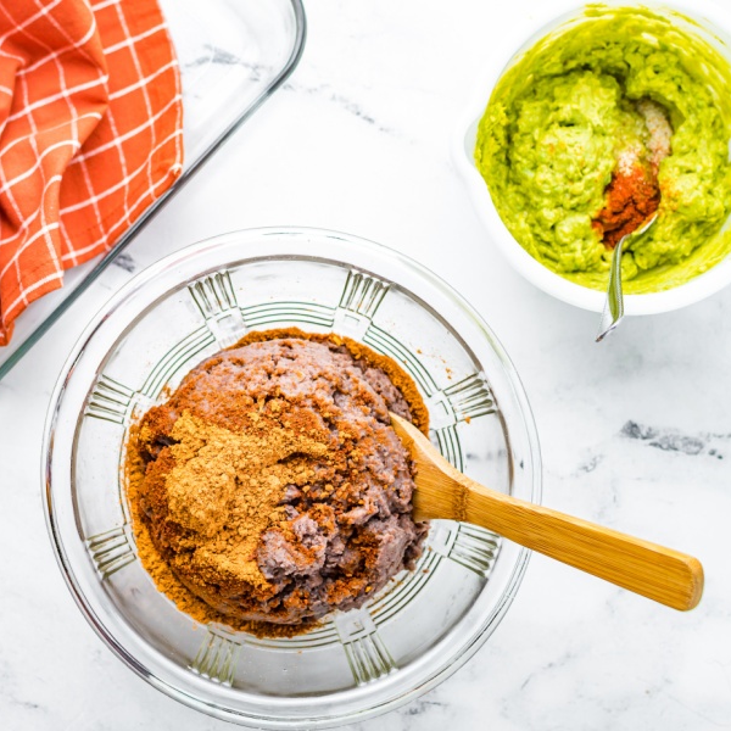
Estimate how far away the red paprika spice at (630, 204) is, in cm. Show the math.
Edges: (592, 226), (656, 175)
Real span across the view ≈ 3.9 cm
Span in the image = √((656 − 592)² + (226 − 175)²) = 82 px
Focal length ≈ 1210 px
Distance = focal length × real span ÷ span in the image = 1210 × 3.9 ÷ 82 = 57.5 cm
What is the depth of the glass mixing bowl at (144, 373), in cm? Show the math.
Edges: (291, 228), (291, 727)
Real span across the view ≈ 22.8 cm
Span in the image = 727 − 228 = 499 px
Distance = focal length × real span ÷ span in the image = 1210 × 22.8 ÷ 499 = 55.3 cm
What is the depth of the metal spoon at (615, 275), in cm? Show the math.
Edges: (638, 226), (598, 342)
Real span across the view ≈ 5.5 cm
Span in the image = √((638 − 598)² + (342 − 226)²) = 123 px
Distance = focal length × real span ÷ span in the image = 1210 × 5.5 ÷ 123 = 54.1 cm
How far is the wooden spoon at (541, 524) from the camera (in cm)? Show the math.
Edges: (396, 433), (704, 580)
Real span across the view ≈ 13.1 cm
Span in the image = √((704 − 396)² + (580 − 433)²) = 341 px
Distance = focal length × real span ÷ span in the image = 1210 × 13.1 ÷ 341 = 46.5 cm
